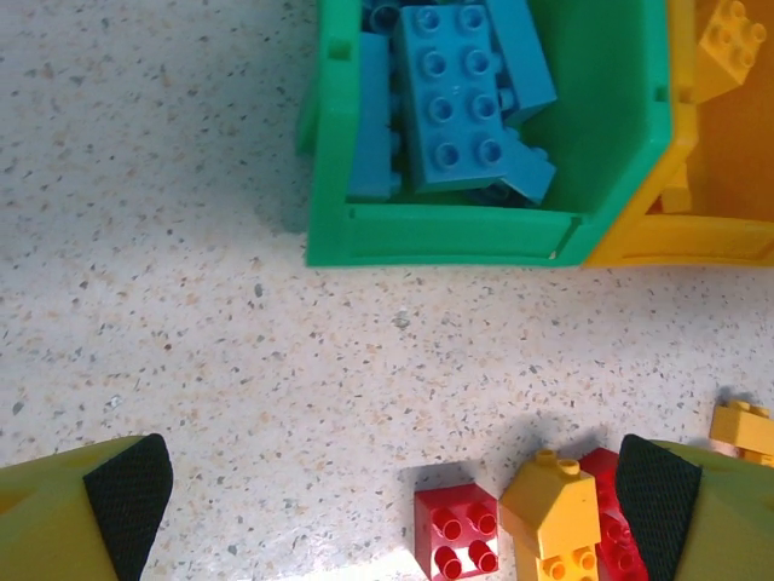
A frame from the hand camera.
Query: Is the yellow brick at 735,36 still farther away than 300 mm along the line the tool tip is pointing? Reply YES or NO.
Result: NO
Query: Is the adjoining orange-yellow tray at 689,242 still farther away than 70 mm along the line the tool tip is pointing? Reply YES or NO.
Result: YES
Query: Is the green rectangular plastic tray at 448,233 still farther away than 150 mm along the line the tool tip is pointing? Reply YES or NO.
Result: NO
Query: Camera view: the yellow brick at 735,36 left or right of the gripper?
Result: right
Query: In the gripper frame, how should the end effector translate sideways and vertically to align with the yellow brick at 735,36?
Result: right: 163 mm, up: 79 mm
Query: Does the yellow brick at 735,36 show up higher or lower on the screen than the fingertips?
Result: higher
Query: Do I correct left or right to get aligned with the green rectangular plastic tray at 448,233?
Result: right
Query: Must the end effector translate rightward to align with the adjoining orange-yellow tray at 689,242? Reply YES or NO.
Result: YES
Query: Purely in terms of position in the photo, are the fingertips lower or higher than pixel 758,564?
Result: higher
